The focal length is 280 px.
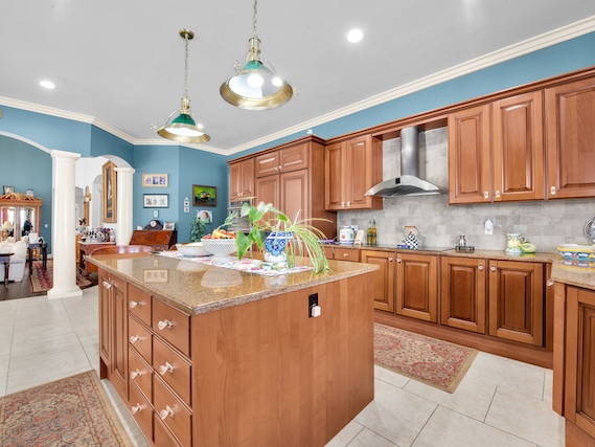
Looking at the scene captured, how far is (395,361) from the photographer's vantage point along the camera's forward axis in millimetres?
2270

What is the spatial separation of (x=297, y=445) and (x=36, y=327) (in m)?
3.37

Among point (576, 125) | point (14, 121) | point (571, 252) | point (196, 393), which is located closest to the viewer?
point (196, 393)

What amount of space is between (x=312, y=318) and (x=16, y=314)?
4.22m

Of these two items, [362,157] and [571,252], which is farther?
[362,157]

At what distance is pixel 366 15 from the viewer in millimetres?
2280

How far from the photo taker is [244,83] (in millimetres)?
1758

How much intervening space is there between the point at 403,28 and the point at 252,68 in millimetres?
1691

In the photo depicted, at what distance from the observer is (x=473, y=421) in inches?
61.6

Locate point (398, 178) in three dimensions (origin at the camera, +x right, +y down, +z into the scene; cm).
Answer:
(114, -51, 309)

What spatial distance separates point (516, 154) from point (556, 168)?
31cm

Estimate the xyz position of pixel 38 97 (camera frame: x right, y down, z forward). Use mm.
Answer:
(-3626, -1759, 3924)

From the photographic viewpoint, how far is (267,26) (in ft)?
8.03

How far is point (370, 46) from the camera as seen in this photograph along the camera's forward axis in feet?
8.81

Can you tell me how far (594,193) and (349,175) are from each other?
2.31 metres

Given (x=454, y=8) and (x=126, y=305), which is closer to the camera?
(x=126, y=305)

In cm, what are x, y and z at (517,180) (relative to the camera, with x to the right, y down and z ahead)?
(194, -38, 241)

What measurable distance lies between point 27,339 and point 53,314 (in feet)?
2.88

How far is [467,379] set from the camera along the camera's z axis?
2.00m

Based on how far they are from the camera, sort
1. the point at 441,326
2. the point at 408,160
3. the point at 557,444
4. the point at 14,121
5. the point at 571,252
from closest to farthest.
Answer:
the point at 557,444 → the point at 571,252 → the point at 441,326 → the point at 408,160 → the point at 14,121

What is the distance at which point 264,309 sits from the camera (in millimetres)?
1085

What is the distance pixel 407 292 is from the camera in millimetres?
2876

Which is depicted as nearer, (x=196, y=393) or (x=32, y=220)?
(x=196, y=393)
